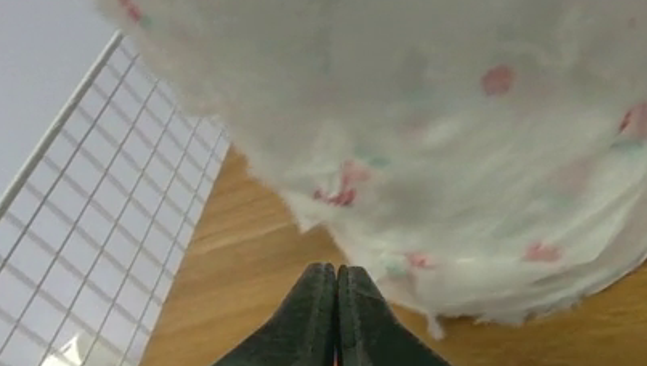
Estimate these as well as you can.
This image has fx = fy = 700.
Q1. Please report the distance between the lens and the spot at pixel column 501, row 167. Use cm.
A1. 13.2 cm

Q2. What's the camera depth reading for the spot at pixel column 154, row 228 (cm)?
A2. 26.1 cm

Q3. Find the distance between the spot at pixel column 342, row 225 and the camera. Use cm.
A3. 14.8 cm

